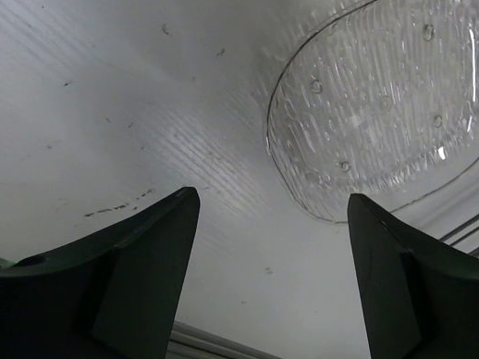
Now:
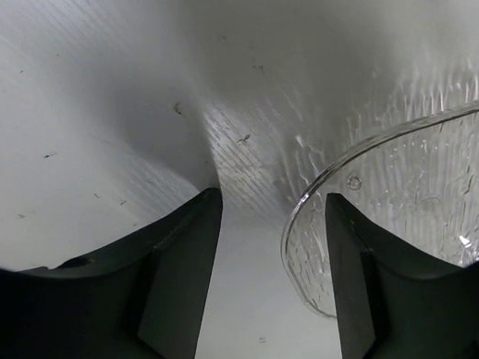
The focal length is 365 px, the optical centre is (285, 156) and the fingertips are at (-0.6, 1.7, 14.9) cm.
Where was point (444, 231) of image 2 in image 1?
[404, 133]
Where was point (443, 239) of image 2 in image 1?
[405, 142]
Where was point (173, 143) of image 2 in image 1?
[165, 63]
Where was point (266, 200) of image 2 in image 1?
[247, 112]
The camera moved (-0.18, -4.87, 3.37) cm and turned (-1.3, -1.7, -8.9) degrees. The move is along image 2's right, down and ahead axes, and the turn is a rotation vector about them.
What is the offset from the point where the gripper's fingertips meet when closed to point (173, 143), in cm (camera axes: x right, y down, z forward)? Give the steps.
Match in image 1: (165, 63)
Lens distortion: small
With the camera's turn undone = (165, 63) rotated by (1.3, 1.7, 8.9) degrees = (192, 38)
Shift in y = 38 - 143 = -105 px
Pixels from centre = 38 - 156 = -118 px
Depth = (focal length × move down - pixels from centre × move ahead) / shift = (365 × (-4.87) - (-118) × 3.37) / (-105) = (-1777.55 - (-397.66)) / (-105) = -1379.89 / (-105) = 13.1 cm
Right of the camera = (x - centre x) × depth / focal length = (173 - 285) × 13.1 / 365 = -4.0 cm
Down from the camera = (y - centre y) × depth / focal length = (143 - 156) × 13.1 / 365 = -0.5 cm
Offset = (right, down, depth) - fingertips = (-4.0, -0.5, 13.1) - (-0.6, 1.7, 14.9) = (-3.4, -2.2, -1.8) cm
Between the fingers? no
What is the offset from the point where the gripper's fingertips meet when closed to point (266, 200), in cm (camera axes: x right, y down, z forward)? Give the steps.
Match in image 1: (247, 112)
Lens distortion: small
With the camera's turn undone = (247, 112) rotated by (1.3, 1.7, 8.9) degrees = (266, 99)
Shift in y = 99 - 200 = -101 px
Pixels from centre = 99 - 156 = -57 px
Depth = (focal length × move down - pixels from centre × move ahead) / shift = (365 × (-4.87) - (-57) × 3.37) / (-101) = (-1777.55 - (-192.09)) / (-101) = -1585.46 / (-101) = 15.7 cm
Right of the camera = (x - centre x) × depth / focal length = (266 - 285) × 15.7 / 365 = -0.8 cm
Down from the camera = (y - centre y) × depth / focal length = (200 - 156) × 15.7 / 365 = 1.9 cm
Offset = (right, down, depth) - fingertips = (-0.8, 1.9, 15.7) - (-0.6, 1.7, 14.9) = (-0.2, 0.2, 0.8) cm
Between the fingers? yes
